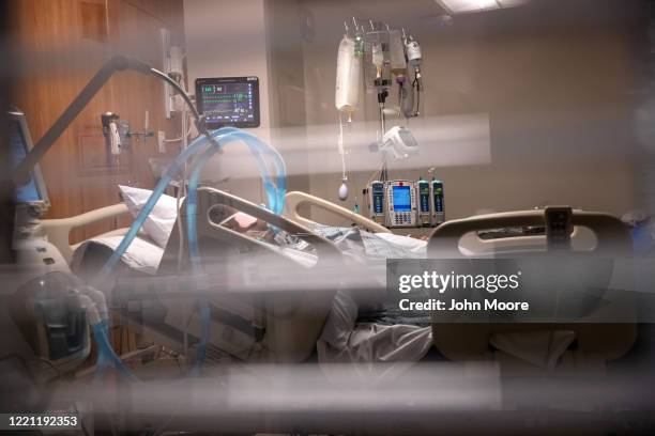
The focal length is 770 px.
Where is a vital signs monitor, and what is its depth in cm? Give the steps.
Pixel: (228, 102)
Edge pixels: (196, 96), (258, 106)
Apparent span = √((258 − 196)² + (106 − 96)²) = 63 px
Actual span ≈ 26.8 cm
Depth = focal length × actual span ÷ apparent span = 770 × 26.8 ÷ 63 = 327.6 cm
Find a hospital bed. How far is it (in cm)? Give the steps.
Pixel: (444, 244)
Edge pixels: (46, 227), (628, 308)
Apparent span = √((628 − 46)² + (308 − 227)²) = 588 px
Actual span ≈ 192.8 cm
Depth = focal length × actual span ÷ apparent span = 770 × 192.8 ÷ 588 = 252.5 cm
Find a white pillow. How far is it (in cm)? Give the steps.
Pixel: (157, 214)
Edge pixels: (121, 185), (170, 231)
Apparent span = √((170 − 121)² + (231 − 185)²) = 67 px
Actual span ≈ 27.7 cm
Depth = focal length × actual span ÷ apparent span = 770 × 27.7 ÷ 67 = 318.3 cm
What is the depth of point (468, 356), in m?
2.52
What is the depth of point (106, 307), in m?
2.80
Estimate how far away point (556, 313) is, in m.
2.49
